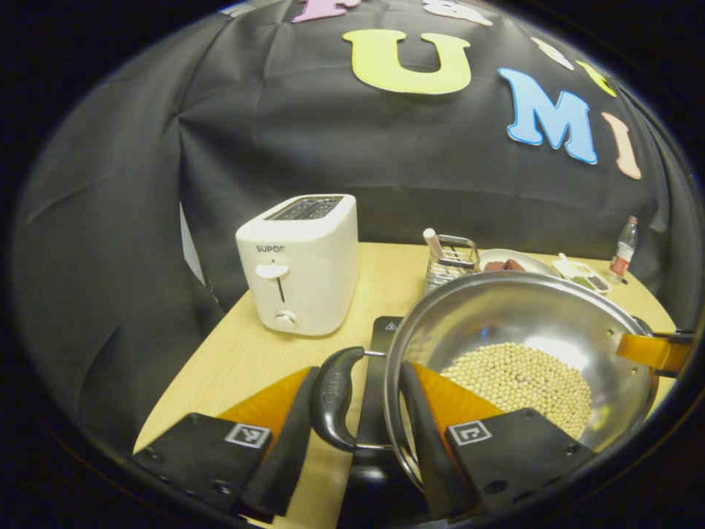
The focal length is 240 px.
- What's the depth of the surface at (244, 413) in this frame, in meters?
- 0.077 meters.
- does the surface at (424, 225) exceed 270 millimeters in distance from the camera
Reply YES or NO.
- YES.
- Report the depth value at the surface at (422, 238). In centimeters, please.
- 61.6 centimeters.
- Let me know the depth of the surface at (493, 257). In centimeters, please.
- 51.1 centimeters.
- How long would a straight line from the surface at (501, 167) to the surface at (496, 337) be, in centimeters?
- 50.8 centimeters.
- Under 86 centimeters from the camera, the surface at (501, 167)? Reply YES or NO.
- YES.
